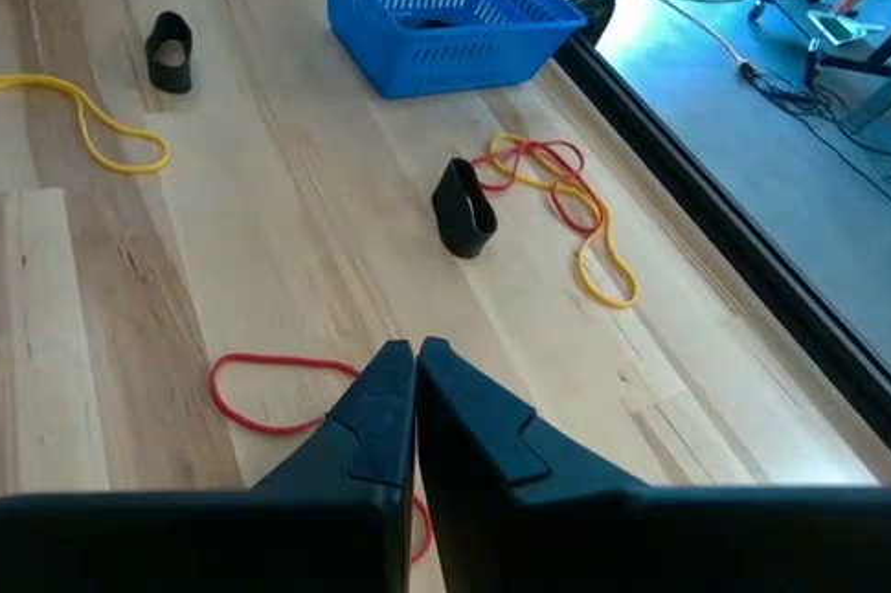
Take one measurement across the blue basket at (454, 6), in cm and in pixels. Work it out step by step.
Physical span ≈ 17.1 cm
Edges: (327, 15), (585, 15)
Apparent span = 585 − 327 = 258 px
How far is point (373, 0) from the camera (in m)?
0.35
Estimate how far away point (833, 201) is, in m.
2.08
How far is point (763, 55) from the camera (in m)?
2.68
